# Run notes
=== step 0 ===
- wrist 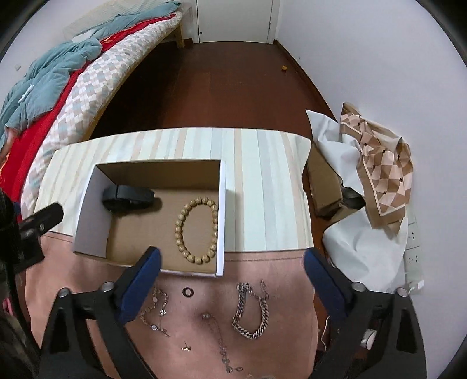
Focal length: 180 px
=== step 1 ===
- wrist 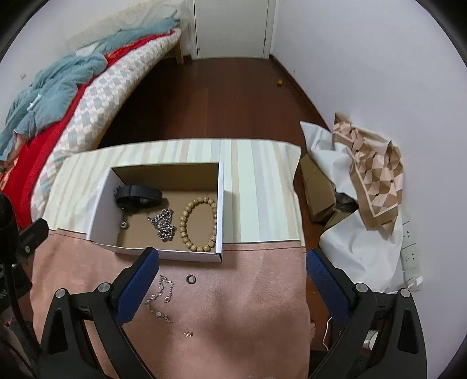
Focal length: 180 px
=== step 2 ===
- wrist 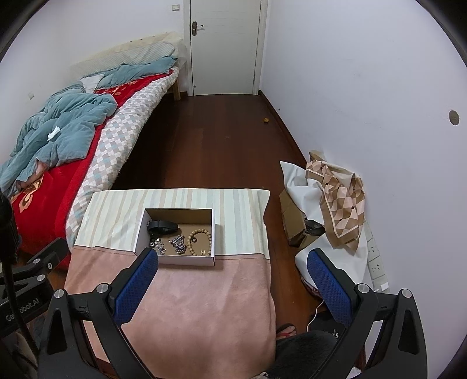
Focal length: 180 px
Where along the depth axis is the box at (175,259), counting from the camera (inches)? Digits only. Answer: 13.9
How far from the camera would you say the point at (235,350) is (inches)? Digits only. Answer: 10.9
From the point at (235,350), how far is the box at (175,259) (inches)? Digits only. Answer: 9.4
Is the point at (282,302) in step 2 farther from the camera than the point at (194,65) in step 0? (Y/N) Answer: N
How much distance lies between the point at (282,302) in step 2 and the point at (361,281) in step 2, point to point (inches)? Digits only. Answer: 14.8
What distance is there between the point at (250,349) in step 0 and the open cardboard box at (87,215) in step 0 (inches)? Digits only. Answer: 10.3
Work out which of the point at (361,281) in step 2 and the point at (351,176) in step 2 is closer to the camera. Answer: point at (361,281) in step 2
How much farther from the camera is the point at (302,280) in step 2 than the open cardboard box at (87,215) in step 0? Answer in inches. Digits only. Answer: 21.9
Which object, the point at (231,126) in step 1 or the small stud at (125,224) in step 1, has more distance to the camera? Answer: point at (231,126) in step 1
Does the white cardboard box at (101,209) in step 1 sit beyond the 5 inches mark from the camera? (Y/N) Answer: Y
